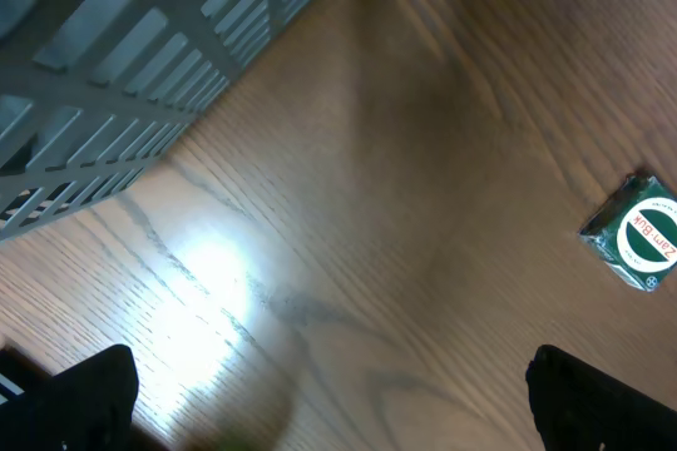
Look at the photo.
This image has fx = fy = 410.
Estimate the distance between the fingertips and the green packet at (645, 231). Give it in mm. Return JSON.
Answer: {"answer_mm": 315}
